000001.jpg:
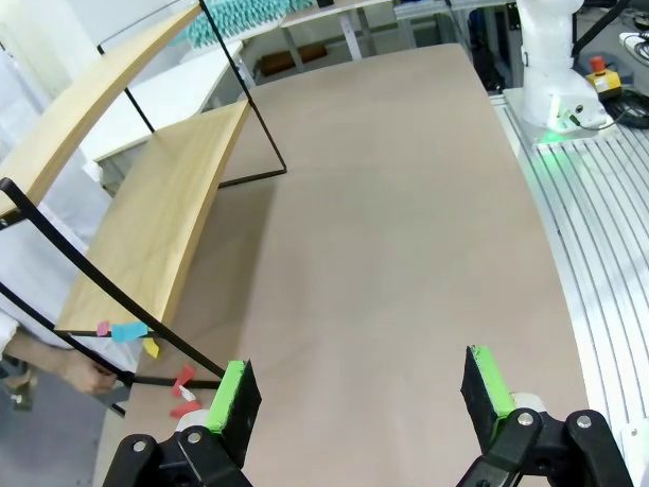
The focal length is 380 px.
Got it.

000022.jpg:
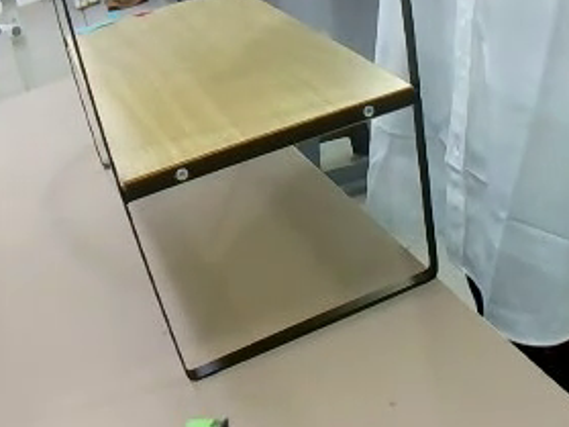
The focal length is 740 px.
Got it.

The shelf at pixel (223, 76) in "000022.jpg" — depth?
From where the picture was taken, the shelf at pixel (223, 76) in "000022.jpg" is about 56.2 cm away.

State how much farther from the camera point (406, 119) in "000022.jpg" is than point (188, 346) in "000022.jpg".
The camera's distance to point (406, 119) in "000022.jpg" is greater than its distance to point (188, 346) in "000022.jpg" by 24.7 cm.

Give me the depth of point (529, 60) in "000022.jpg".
The estimated depth of point (529, 60) in "000022.jpg" from the camera is 60.9 cm.

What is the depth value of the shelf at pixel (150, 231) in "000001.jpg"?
In camera coordinates, the shelf at pixel (150, 231) in "000001.jpg" has a depth of 43.9 cm.

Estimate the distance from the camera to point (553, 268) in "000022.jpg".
The distance between the lens and point (553, 268) in "000022.jpg" is 68.5 cm.

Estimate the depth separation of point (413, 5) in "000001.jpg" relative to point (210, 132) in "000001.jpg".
Subtracting the depth of point (210, 132) in "000001.jpg" from that of point (413, 5) in "000001.jpg" gives 102.6 cm.

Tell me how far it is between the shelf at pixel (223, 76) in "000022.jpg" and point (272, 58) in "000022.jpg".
The shelf at pixel (223, 76) in "000022.jpg" and point (272, 58) in "000022.jpg" are 4.3 cm apart.

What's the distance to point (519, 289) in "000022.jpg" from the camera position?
The photo places point (519, 289) in "000022.jpg" at a depth of 72.0 cm.

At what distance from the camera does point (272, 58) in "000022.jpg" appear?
Point (272, 58) in "000022.jpg" is at a depth of 57.4 cm.

